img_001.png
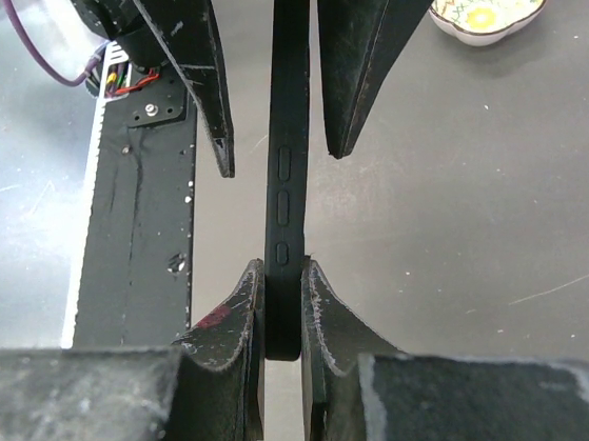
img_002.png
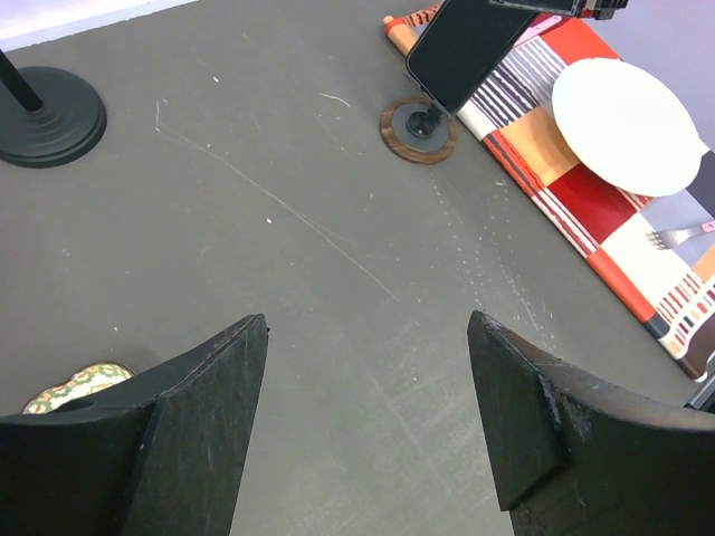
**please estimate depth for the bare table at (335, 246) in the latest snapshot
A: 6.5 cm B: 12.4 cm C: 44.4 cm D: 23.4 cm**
C

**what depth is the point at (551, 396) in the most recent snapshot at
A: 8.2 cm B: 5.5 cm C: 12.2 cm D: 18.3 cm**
A

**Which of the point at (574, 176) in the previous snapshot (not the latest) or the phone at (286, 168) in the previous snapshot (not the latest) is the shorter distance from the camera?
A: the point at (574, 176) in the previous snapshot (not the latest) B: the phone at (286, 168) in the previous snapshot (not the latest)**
B

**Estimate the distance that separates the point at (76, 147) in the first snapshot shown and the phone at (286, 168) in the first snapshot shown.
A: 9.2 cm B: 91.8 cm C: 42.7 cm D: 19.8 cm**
C

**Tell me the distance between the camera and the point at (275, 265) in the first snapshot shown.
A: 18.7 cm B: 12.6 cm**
B

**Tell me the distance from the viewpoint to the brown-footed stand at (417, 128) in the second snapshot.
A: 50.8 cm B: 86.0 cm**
A

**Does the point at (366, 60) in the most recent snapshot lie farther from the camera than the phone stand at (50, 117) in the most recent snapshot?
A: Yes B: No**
A

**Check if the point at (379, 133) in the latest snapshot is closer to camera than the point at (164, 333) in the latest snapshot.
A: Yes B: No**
B

